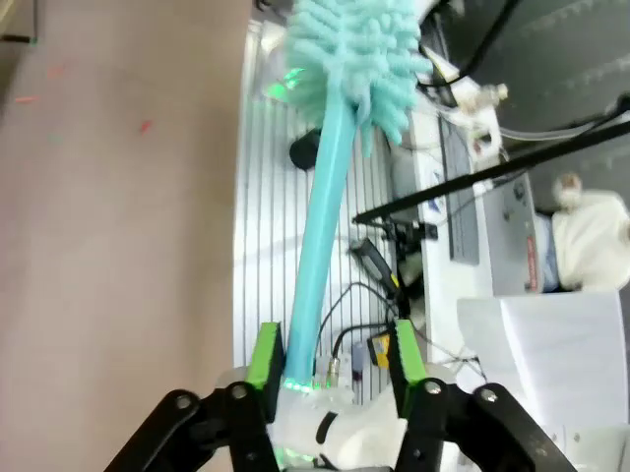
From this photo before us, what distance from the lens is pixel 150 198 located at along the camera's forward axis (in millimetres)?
475

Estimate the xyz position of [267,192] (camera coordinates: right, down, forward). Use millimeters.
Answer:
(-103, -105, 759)

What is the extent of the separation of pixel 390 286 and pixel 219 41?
2.250ft

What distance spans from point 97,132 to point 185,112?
0.481 ft

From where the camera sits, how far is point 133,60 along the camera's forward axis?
0.480 meters

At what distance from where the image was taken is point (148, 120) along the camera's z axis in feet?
1.599

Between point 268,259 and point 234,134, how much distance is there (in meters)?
0.271

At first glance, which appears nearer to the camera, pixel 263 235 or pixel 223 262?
pixel 223 262

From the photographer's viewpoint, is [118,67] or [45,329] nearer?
[45,329]

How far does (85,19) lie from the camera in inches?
16.91

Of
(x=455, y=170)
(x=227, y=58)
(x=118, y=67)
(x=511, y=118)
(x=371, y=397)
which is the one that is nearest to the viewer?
(x=118, y=67)

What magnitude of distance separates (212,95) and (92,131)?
8.41 inches

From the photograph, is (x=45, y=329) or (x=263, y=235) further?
(x=263, y=235)

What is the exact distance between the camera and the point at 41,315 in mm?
361

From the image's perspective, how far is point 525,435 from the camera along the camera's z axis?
0.074 m

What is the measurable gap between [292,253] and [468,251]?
1.725 feet

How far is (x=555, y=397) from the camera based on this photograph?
2.007ft

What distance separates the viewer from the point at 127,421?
15.66 inches

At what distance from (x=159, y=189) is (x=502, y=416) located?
0.507 meters

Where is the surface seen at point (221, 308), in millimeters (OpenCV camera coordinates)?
(-138, 99, 512)

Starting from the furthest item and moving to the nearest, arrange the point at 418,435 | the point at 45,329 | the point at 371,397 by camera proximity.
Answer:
the point at 371,397
the point at 45,329
the point at 418,435

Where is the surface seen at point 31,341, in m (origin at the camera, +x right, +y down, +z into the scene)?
(-0.365, 0.130, 0.345)

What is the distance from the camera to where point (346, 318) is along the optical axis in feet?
2.676
